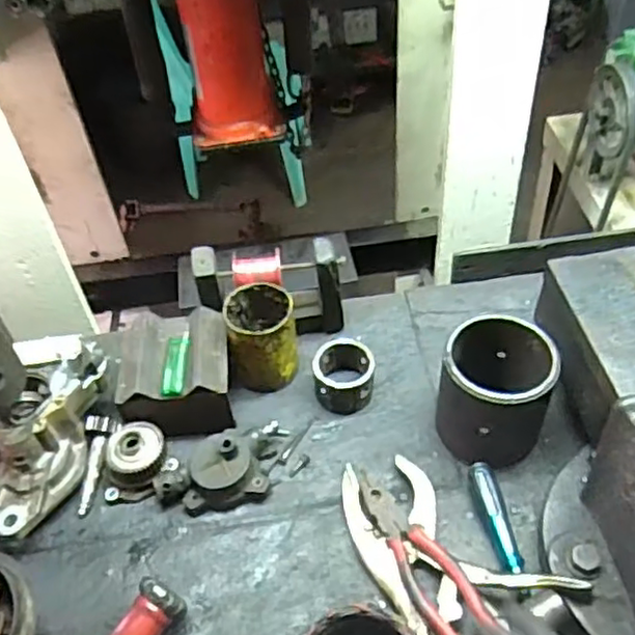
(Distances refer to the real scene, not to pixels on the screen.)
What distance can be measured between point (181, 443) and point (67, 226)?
665mm

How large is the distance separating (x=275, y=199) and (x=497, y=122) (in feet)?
5.653

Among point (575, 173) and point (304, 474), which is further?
point (575, 173)

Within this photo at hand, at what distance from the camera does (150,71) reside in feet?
7.958

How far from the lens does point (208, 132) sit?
37.65 inches

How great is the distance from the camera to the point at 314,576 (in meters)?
0.673

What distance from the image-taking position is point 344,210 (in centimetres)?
259.4

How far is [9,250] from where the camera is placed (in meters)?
0.943

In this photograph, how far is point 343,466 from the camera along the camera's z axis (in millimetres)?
740

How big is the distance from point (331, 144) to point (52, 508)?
7.545 ft

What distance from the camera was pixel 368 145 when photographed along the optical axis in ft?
9.097

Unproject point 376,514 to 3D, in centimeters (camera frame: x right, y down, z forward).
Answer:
(5.8, 19.5, 68.0)

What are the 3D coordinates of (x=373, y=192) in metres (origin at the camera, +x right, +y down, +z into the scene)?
(0.212, -0.477, 2.618)

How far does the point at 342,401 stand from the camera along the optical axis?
77.7 centimetres

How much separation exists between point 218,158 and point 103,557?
6.629ft

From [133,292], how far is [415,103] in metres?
0.663

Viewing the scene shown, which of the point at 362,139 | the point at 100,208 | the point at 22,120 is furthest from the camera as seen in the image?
the point at 362,139

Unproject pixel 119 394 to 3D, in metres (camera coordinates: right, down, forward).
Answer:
(-0.213, 0.083, 0.738)

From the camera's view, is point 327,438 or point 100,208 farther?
point 100,208

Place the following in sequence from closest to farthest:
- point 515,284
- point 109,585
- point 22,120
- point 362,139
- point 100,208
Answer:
point 109,585
point 515,284
point 22,120
point 100,208
point 362,139

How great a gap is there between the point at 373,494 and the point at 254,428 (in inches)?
5.94

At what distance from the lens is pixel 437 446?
75.8cm
